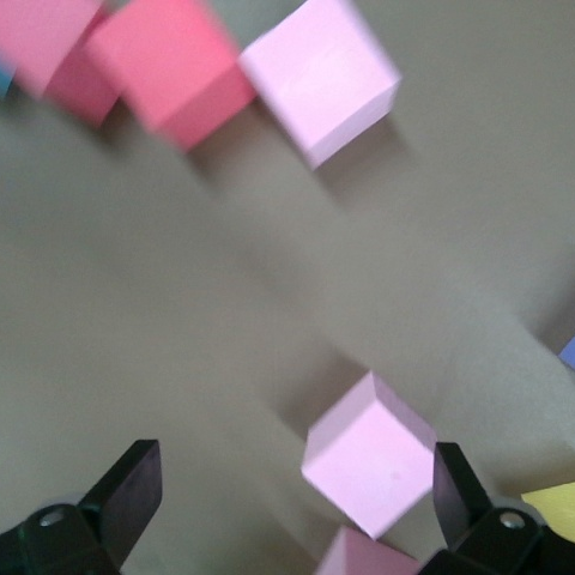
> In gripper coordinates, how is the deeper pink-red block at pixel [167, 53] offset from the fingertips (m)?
0.075m to the left, 0.182m up and 0.098m forward.
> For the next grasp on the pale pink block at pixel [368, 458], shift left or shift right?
Right.
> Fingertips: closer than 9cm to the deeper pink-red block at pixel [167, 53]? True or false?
False.
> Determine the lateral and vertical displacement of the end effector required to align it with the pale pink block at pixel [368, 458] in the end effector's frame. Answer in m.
0.034m to the right and 0.042m down.
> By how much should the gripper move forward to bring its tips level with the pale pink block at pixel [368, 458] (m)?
0.099m.
